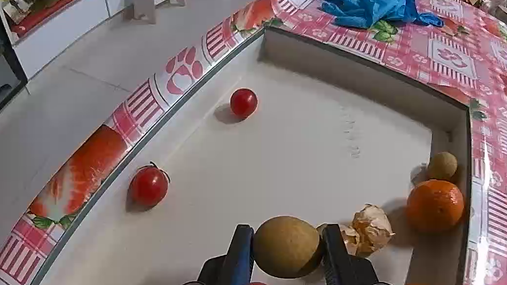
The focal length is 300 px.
Operator: open gripper how much for the brown round fruit at [286, 250] in centimeters? Digits only.
Robot: 2.4
